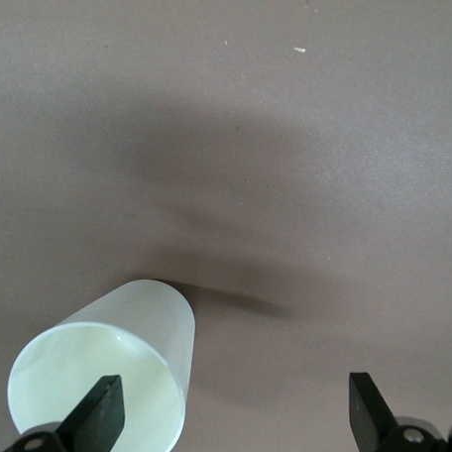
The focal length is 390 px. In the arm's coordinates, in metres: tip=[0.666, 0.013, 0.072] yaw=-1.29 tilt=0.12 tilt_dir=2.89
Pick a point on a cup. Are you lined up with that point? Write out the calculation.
Cup: at (134, 334)
Where the gripper would land: (249, 311)
Error right in the image: about -0.040 m
Error up in the image: about 0.023 m, ignoring height (the point only appears below the landing spot because of the viewpoint)
Image right, in the arm's axes = (cos(yaw), sin(yaw)) = (cos(-1.29), sin(-1.29)) = (0.277, -0.961)
Image up, in the arm's axes = (-sin(yaw), cos(yaw)) = (0.961, 0.277)
Move = error right * image right + error up * image up = -0.040 * (0.277, -0.961) + 0.023 * (0.961, 0.277) = (0.011, 0.045) m
New position = tip + move = (0.666, 0.013) + (0.011, 0.045) = (0.677, 0.058) m
Distance to move = sqrt(0.011^2 + 0.045^2) = 0.046 m
Lined up (within 0.02 m)? 0.046 >= 0.02, so no
